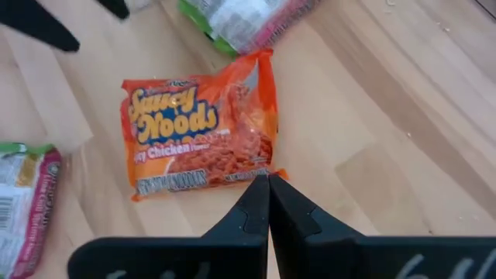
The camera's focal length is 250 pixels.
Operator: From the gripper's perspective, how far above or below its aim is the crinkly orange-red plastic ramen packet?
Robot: 0.001m up
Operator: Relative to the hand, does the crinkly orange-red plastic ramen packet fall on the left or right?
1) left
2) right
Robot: 1
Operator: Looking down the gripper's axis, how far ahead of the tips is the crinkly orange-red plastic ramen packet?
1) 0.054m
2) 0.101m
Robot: 2
